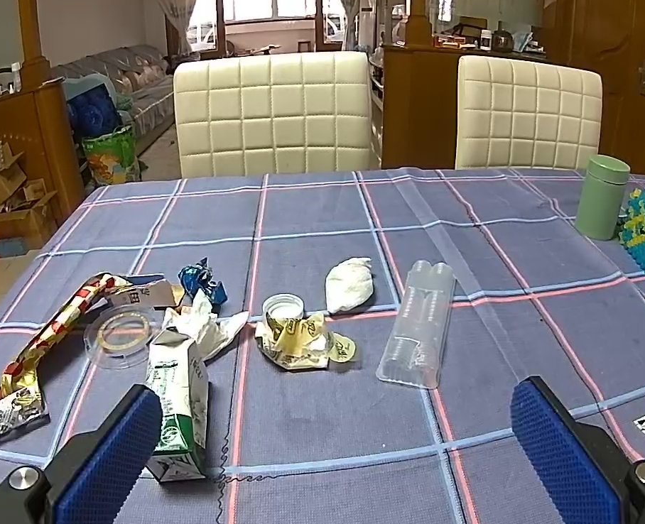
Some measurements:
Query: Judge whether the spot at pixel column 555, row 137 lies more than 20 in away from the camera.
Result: Yes.
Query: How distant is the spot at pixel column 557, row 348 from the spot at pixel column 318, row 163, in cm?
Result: Around 62.3 cm, point to point.
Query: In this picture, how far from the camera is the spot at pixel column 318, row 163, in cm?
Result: Around 87.4 cm.
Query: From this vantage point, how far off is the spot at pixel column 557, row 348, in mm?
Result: Looks like 372 mm.
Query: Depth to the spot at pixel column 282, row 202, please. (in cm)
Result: Roughly 65.8 cm from the viewpoint.
